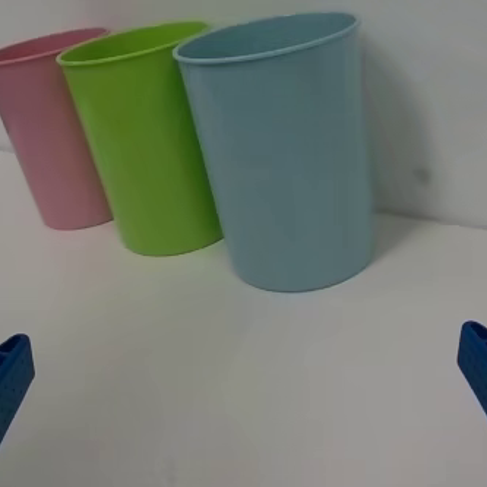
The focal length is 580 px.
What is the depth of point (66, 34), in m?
0.776
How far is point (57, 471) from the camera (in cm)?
38.9
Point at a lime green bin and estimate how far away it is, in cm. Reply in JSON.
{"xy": [132, 106], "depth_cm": 55.5}
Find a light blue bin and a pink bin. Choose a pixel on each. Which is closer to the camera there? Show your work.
Light blue bin: pixel (281, 127), depth: about 45.8 cm
Pink bin: pixel (32, 98), depth: about 65.5 cm
Compare the depths: 45.8 < 65.5
Closer to the camera: light blue bin
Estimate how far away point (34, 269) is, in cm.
65.2
